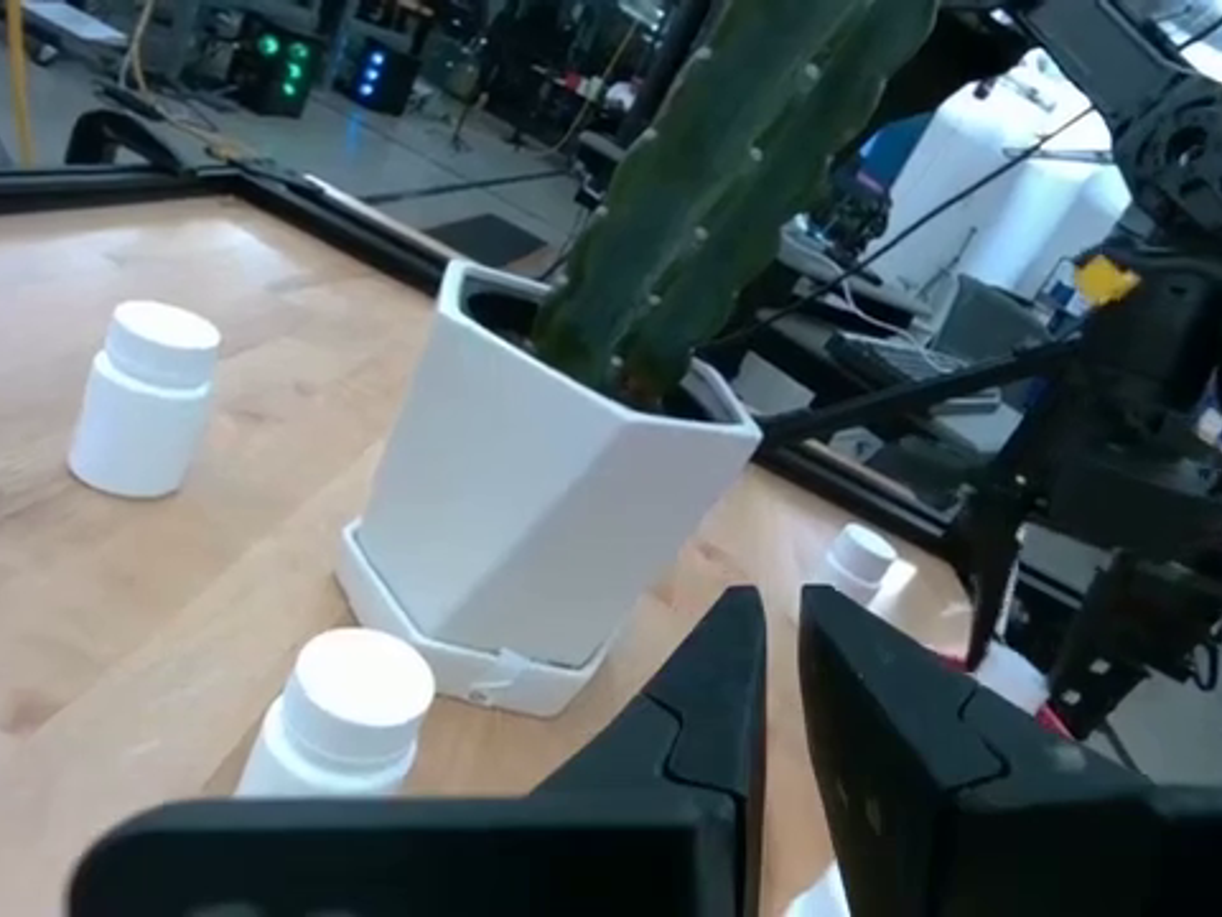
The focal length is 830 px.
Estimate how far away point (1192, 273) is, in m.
0.35
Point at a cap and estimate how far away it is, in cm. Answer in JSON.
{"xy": [864, 556], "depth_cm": 50.1}
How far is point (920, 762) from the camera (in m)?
0.06
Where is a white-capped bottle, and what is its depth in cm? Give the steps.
Position in the image: (339, 734)
Endpoints: (276, 700), (416, 755)
Span in pixels = √((416 − 276)² + (755 − 700)²) = 150 px
Real span ≈ 3.8 cm
Distance = focal length × real span / span in pixels = 830 × 3.8 / 150 = 21.0 cm
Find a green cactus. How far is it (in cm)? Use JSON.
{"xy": [780, 87], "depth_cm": 27.1}
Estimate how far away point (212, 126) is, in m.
3.24
